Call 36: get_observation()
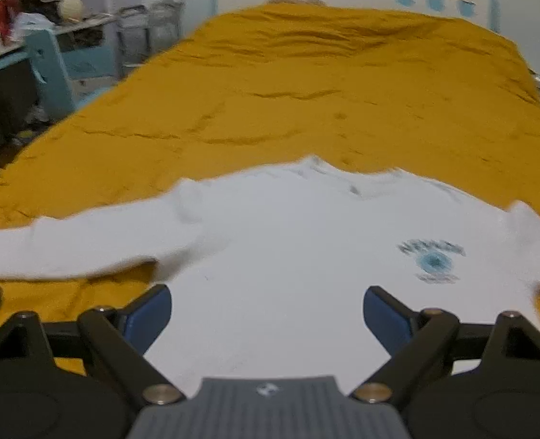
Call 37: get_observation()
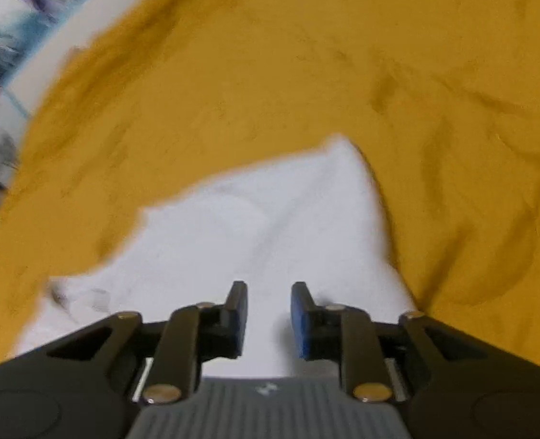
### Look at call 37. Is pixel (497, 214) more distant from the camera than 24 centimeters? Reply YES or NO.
NO

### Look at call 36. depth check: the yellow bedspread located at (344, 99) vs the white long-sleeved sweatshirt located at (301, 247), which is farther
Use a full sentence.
Between the yellow bedspread located at (344, 99) and the white long-sleeved sweatshirt located at (301, 247), the greater distance from the camera belongs to the yellow bedspread.

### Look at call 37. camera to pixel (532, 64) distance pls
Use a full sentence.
In camera coordinates, pixel (532, 64) has a depth of 20.3 centimeters.

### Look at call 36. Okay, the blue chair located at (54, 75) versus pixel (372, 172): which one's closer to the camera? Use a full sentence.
Of the blue chair located at (54, 75) and pixel (372, 172), the one in front from the camera's view is pixel (372, 172).

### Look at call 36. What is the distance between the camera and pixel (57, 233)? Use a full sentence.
Pixel (57, 233) appears at a camera distance of 50.6 centimeters.

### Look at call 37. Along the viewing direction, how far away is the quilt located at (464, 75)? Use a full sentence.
The estimated depth of the quilt located at (464, 75) from the camera is 24.5 centimeters.

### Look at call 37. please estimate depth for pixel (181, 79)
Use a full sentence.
Looking through the camera, pixel (181, 79) is about 75.9 centimeters away.

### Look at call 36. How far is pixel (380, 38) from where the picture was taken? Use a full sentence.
The distance between the lens and pixel (380, 38) is 145.9 centimeters.

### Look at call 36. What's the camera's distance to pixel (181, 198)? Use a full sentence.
From the look of it, pixel (181, 198) is 60.9 centimeters from the camera.

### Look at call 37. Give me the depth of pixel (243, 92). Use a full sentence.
The camera sees pixel (243, 92) at a depth of 49.7 centimeters.

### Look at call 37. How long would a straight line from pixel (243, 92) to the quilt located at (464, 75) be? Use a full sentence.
The vector from pixel (243, 92) to the quilt located at (464, 75) has a length of 32.5 centimeters.

